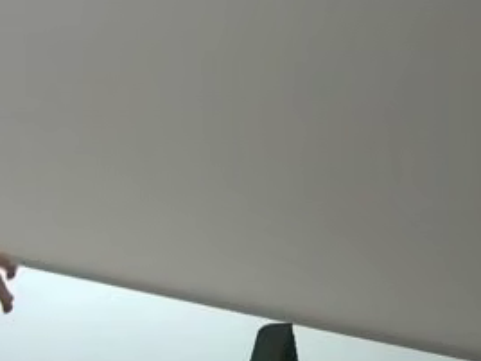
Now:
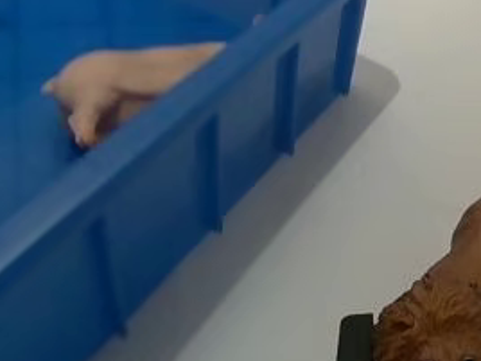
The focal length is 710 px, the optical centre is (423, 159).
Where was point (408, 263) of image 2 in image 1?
out of view
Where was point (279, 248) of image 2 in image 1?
out of view
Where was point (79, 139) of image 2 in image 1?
out of view
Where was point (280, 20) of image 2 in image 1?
out of view
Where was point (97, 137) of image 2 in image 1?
out of view
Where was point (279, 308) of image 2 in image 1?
out of view
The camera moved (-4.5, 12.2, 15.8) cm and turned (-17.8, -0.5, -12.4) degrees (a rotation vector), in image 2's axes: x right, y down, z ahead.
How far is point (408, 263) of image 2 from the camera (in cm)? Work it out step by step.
Same point in image 1: out of view, so can't triangulate
Depth by eye ≈ 24.6 cm
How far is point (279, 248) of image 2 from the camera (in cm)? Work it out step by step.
Same point in image 1: out of view, so can't triangulate
Depth by eye ≈ 23.8 cm
